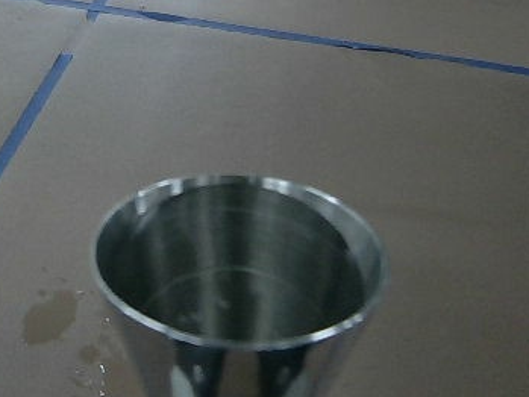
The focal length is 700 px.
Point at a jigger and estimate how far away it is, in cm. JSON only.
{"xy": [241, 282], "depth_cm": 13.0}
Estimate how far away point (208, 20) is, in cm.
57.4
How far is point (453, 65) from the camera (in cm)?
53.5
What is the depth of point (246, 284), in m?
0.130
